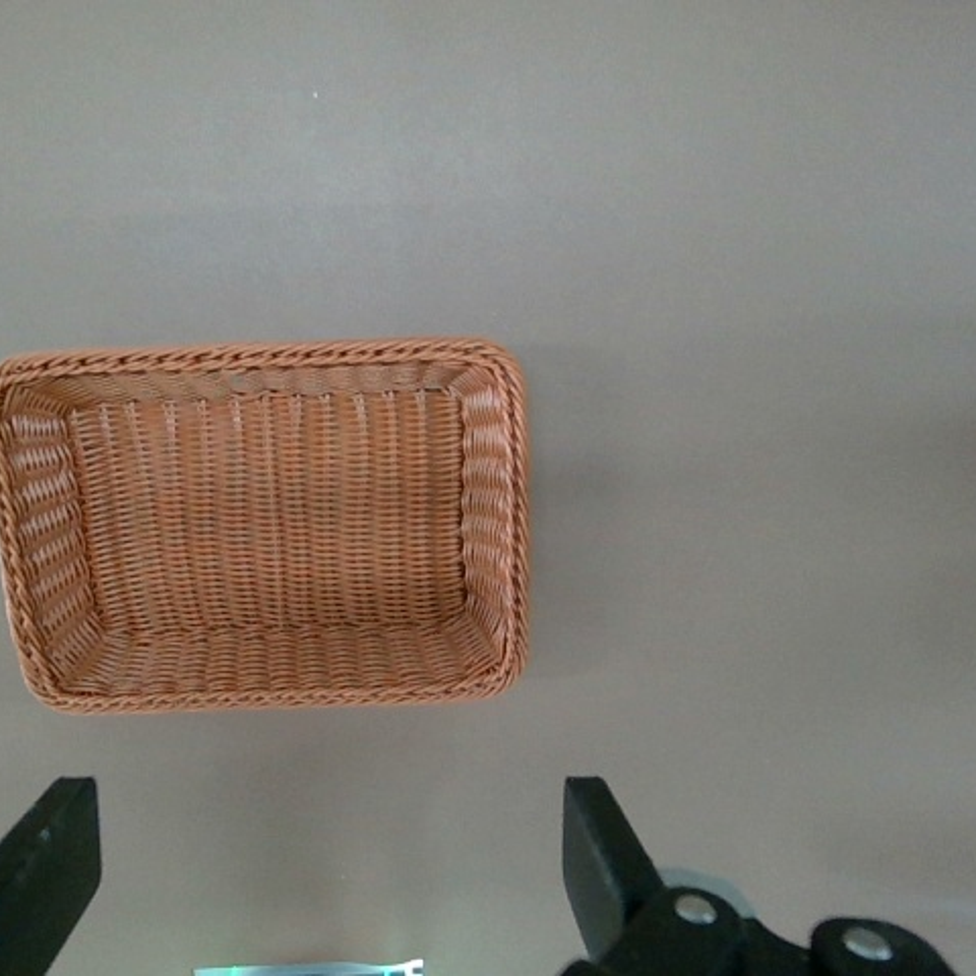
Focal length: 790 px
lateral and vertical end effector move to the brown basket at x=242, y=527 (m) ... 0.090 left, 0.005 up
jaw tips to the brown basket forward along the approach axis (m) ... 0.403
